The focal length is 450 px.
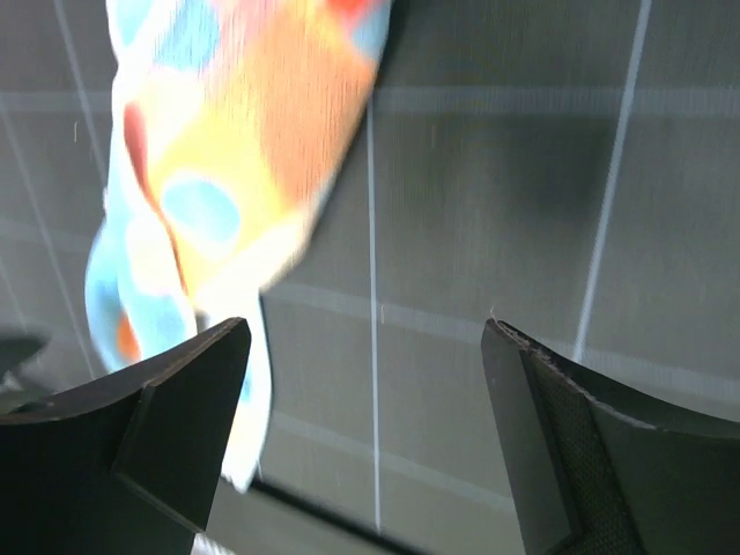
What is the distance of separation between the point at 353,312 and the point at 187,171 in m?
0.112

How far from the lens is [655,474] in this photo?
60 millimetres

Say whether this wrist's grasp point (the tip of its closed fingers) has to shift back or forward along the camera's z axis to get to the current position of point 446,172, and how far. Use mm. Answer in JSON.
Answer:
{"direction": "forward", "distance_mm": 50}

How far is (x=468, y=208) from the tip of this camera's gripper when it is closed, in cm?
8.4

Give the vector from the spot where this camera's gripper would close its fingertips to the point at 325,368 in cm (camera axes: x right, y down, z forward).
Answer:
(-2.6, 3.9, 13.3)

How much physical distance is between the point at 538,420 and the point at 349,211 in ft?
0.497

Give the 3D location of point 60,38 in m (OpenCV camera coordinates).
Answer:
(-0.195, -0.149, 0.280)

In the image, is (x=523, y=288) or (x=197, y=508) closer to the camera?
(x=197, y=508)

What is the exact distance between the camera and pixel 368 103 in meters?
0.204

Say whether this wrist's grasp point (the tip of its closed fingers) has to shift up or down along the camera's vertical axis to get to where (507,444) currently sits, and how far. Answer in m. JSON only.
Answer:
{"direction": "down", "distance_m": 0.029}

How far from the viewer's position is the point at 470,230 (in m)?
0.204

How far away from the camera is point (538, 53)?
6.53 inches

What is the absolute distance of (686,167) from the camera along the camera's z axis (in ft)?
0.518

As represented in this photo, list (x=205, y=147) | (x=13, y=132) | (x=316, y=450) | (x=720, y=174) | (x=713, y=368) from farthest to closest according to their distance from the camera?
(x=13, y=132), (x=316, y=450), (x=205, y=147), (x=713, y=368), (x=720, y=174)

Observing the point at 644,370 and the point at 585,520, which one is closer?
the point at 585,520

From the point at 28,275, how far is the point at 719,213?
52.0cm

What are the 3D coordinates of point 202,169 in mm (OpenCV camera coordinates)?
(-82, -52, 218)

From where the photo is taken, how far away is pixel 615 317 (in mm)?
189

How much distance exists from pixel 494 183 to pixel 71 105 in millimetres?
285

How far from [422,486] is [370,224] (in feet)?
0.554

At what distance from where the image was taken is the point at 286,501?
0.363 meters

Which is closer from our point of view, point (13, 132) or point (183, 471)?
point (183, 471)

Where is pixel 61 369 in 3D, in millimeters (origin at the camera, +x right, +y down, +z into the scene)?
(-322, 96, 466)

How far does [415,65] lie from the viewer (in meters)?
0.188

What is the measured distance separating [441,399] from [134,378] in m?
0.186

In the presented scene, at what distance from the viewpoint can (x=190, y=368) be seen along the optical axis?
102 millimetres

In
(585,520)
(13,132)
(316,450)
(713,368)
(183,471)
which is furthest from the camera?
(13,132)
